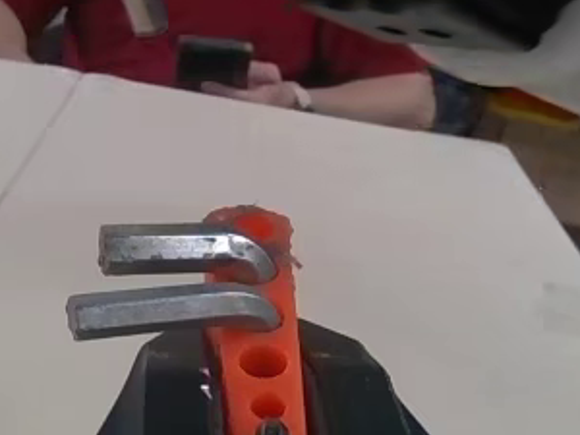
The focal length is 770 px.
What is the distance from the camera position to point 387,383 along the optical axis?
79 mm

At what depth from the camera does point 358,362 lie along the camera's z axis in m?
0.081

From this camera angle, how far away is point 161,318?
0.240ft

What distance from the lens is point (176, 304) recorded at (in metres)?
0.074

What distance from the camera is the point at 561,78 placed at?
0.158m

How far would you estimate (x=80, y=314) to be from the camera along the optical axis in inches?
2.82

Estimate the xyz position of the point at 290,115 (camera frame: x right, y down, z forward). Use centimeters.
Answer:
(-0.1, -9.1, 71.0)

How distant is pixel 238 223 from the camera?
83 millimetres

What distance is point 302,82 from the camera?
989 mm

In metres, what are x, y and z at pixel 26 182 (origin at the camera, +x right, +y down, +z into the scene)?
(-0.163, -0.022, 0.462)

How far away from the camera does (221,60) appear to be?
792 mm

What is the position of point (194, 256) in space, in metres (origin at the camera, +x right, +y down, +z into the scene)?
(-0.010, 0.004, 0.076)
